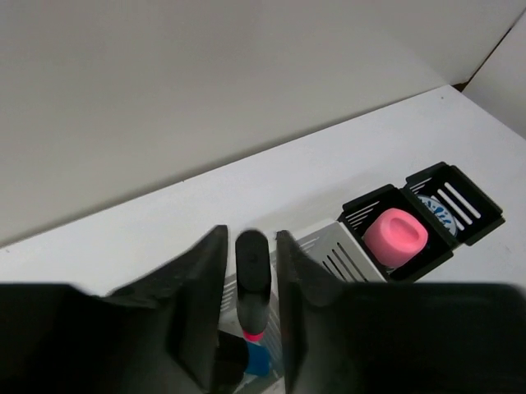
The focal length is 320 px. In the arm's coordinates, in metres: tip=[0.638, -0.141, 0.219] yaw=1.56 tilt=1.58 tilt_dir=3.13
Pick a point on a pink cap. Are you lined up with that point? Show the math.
Pink cap: pixel (395, 238)
Going straight down, the gripper lands at: (219, 351)
Offset right in the image ≈ 0.125 m
Offset up in the image ≈ 0.058 m
Image right, in the arm's axes = (cos(yaw), sin(yaw)) = (cos(1.56), sin(1.56)) = (0.011, 1.000)
Image up, in the arm's axes = (-sin(yaw), cos(yaw)) = (-1.000, 0.011)
Move = offset right · image right + offset up · image up = 0.125 · (0.011, 1.000) + 0.058 · (-1.000, 0.011) = (-0.057, 0.126) m
Goal = tip + move = (0.638, -0.141) + (-0.057, 0.126) = (0.581, -0.015) m
Length of the move = √((-0.057)² + 0.126²) = 0.138 m
Lined up (within 0.02 m)? 0.138 ≥ 0.02, so no
